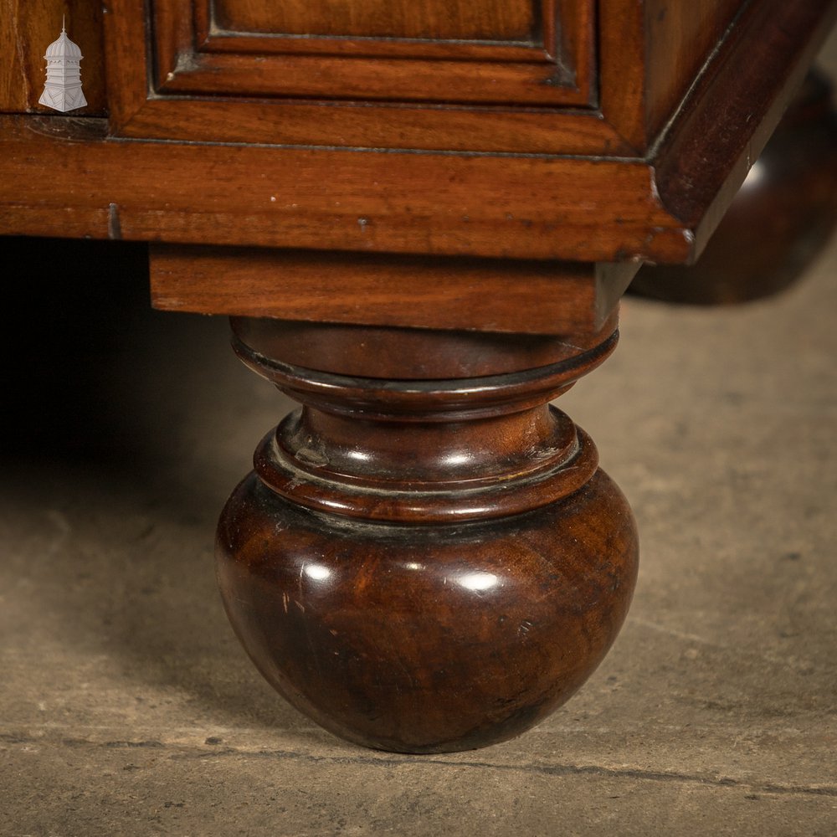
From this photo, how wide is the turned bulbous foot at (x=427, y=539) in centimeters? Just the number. 13.0
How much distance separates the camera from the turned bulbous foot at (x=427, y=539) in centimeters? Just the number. 60.9
